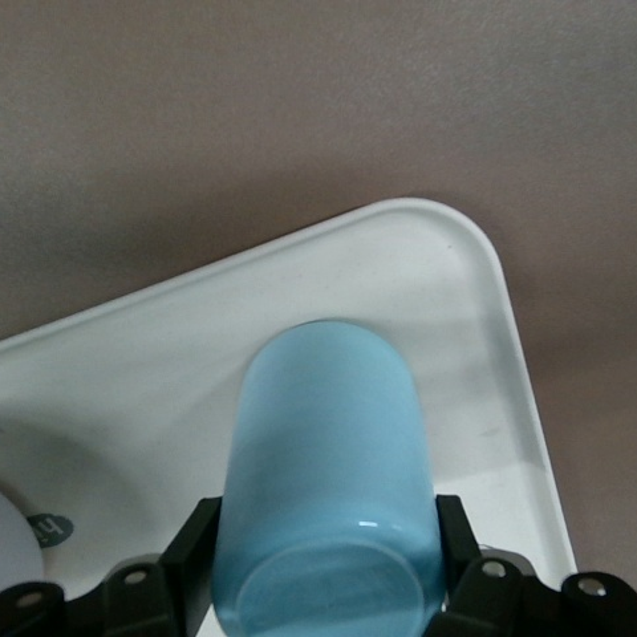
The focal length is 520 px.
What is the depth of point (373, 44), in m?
0.160
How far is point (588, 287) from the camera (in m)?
0.194
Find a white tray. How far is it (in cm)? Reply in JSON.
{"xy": [96, 417], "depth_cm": 19.3}
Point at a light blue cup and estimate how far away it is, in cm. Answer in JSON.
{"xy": [328, 547], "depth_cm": 11.5}
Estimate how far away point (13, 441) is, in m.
0.193
